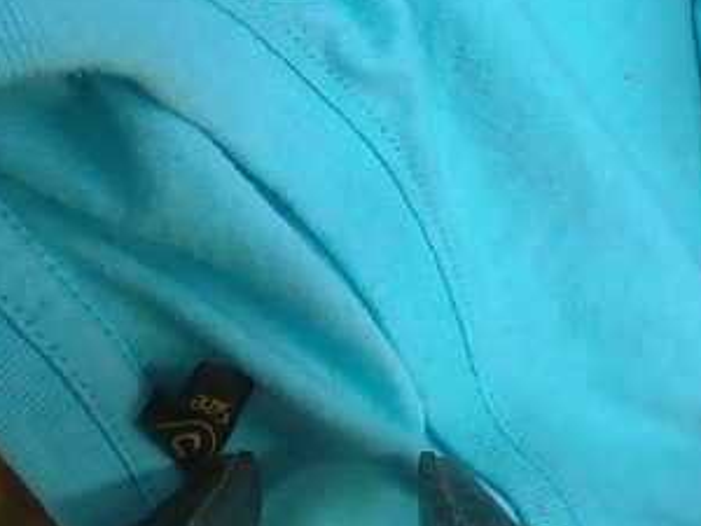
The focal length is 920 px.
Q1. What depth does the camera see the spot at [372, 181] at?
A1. ~14.6 centimetres.

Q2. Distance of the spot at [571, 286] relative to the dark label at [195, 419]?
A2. ~8.5 centimetres.

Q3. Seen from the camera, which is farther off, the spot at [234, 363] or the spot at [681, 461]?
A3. The spot at [681, 461].

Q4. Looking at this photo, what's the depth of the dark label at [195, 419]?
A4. ~13.0 centimetres.

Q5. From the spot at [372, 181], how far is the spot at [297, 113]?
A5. ~1.8 centimetres.

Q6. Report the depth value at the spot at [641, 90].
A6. ~19.9 centimetres.

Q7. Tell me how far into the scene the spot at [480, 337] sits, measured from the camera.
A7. ~16.8 centimetres.

